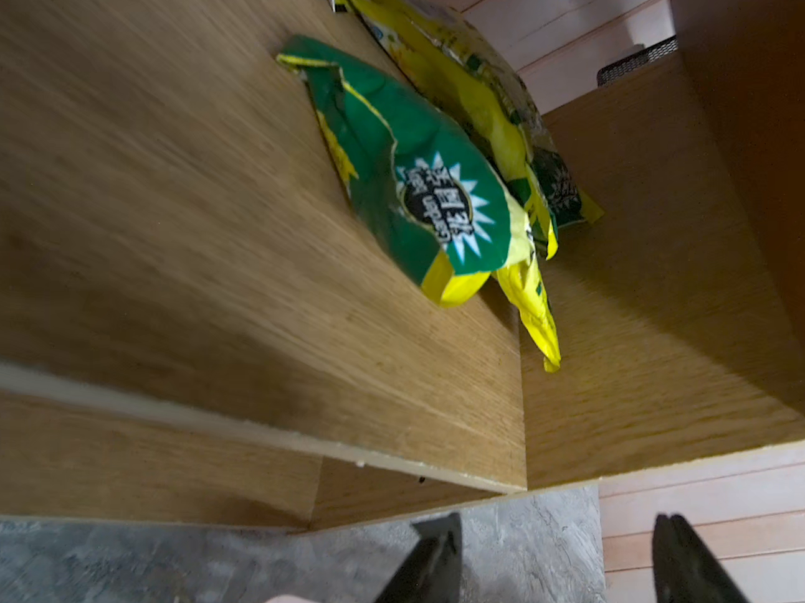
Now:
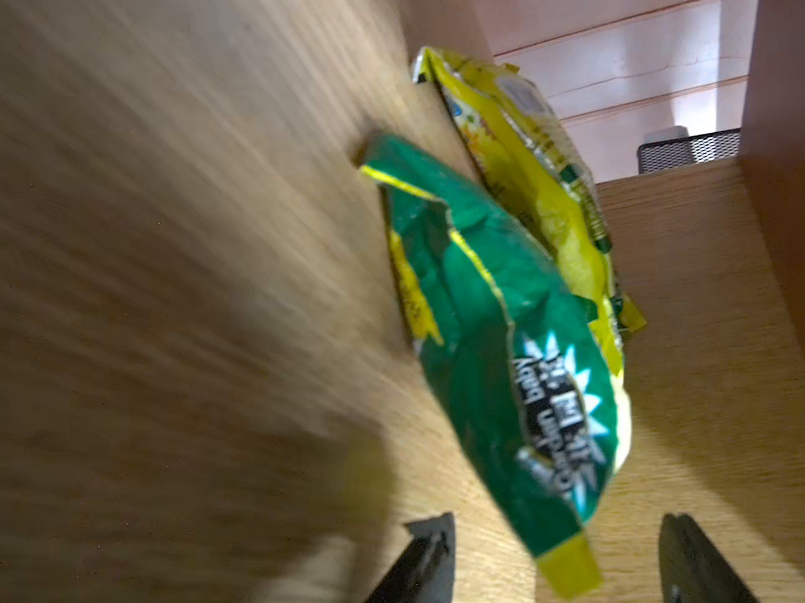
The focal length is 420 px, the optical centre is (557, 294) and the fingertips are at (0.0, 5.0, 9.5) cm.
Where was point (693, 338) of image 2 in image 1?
[644, 216]
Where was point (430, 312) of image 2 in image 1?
[347, 158]
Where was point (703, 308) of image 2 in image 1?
[653, 188]
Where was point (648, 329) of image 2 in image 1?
[605, 218]
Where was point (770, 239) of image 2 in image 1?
[709, 113]
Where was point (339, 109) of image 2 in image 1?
[257, 19]
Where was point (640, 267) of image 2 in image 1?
[596, 167]
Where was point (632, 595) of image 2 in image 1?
[604, 427]
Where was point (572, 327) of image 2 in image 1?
[460, 153]
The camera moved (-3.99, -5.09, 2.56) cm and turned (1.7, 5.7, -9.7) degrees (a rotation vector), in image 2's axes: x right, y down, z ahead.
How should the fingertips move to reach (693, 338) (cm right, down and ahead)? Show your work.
Match in image 1: (644, 216)
Lens distortion: small, but non-square pixels can throw off triangulation
Estimated depth ≈ 22.5 cm
Right of the camera ≈ 7.3 cm
Down from the camera ≈ 2.2 cm
Offset = (right, down, depth) − fingertips = (7.3, 2.2, 22.5) − (0.0, 5.0, 9.5) = (7.3, -2.8, 13.0) cm
Between the fingers? no
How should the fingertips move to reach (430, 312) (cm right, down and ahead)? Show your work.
Match in image 1: (347, 158)
Lens distortion: small
With the camera's turn undone = (347, 158) rotated by (-1.7, -5.7, 9.7) degrees = (321, 126)
Disparity in y = 126 − 312 = -186 px
Pixels from centre = 126 − 294 = -168 px
Depth = (focal length × move down − pixels from centre × move ahead) / disparity = (420 × (-5.09) − (-168) × 2.56) / (-186) = (-2137.8 − (-430.08)) / (-186) = -1707.72 / (-186) = 9.2 cm
Right of the camera = (x − centre x) × depth / focal length = (430 − 557) × 9.2 / 420 = -2.8 cm
Down from the camera = (y − centre y) × depth / focal length = (312 − 294) × 9.2 / 420 = 0.4 cm
Offset = (right, down, depth) − fingertips = (-2.8, 0.4, 9.2) − (0.0, 5.0, 9.5) = (-2.8, -4.6, -0.3) cm
Between the fingers? no
